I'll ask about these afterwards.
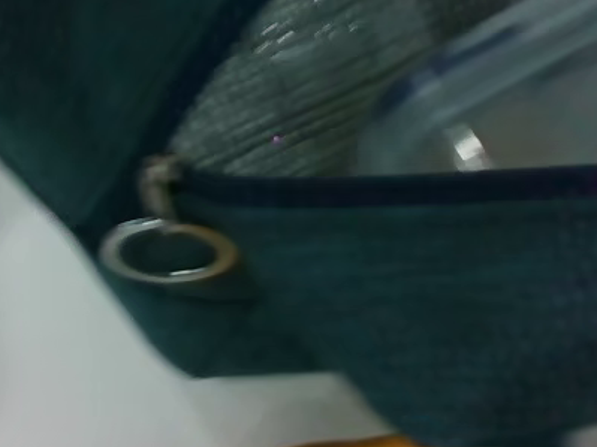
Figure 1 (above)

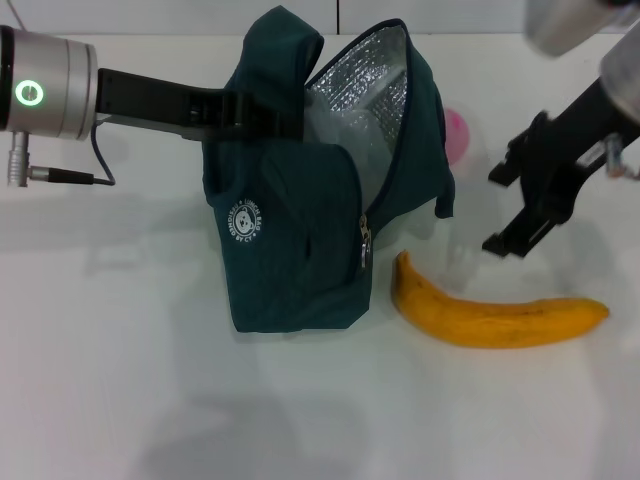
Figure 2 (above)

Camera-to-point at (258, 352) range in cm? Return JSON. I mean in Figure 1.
{"result_cm": 28.8}
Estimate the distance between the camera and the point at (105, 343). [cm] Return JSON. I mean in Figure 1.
{"result_cm": 31.8}
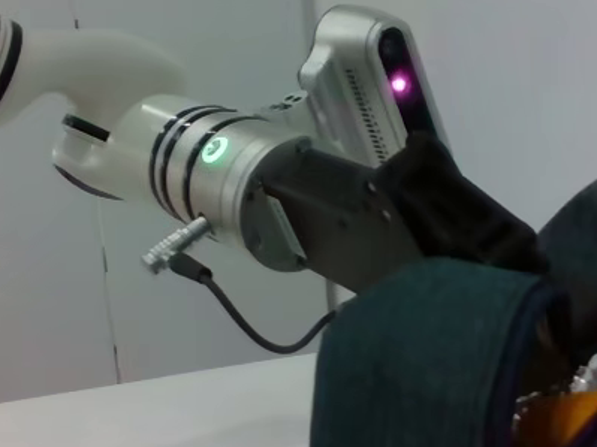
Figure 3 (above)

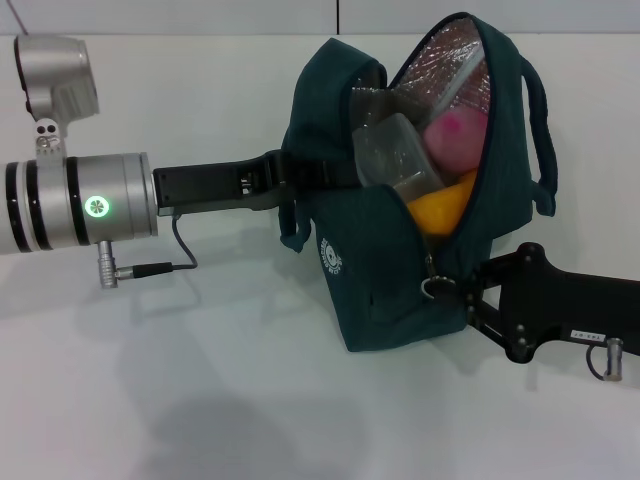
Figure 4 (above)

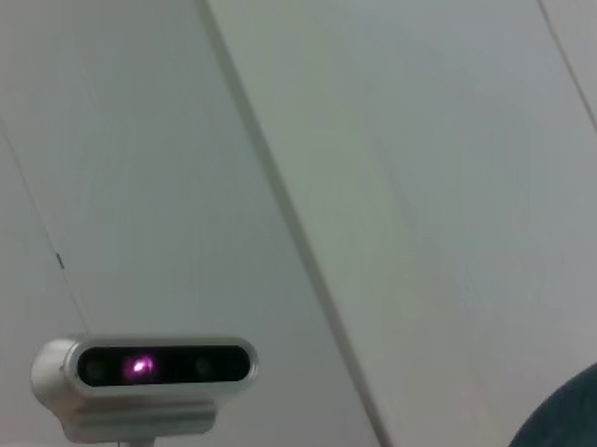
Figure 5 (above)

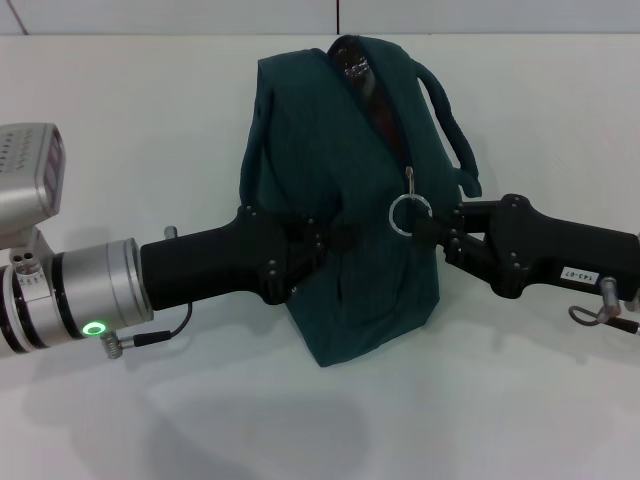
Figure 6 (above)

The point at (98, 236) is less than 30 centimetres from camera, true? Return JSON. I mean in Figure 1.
{"result": true}
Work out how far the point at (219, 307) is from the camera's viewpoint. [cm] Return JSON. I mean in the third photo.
{"result_cm": 150.2}
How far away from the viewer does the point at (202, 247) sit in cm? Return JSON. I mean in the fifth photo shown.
{"result_cm": 147.2}
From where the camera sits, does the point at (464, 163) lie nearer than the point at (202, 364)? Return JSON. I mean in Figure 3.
{"result": true}
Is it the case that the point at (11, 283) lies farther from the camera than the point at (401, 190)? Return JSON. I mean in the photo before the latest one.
{"result": true}
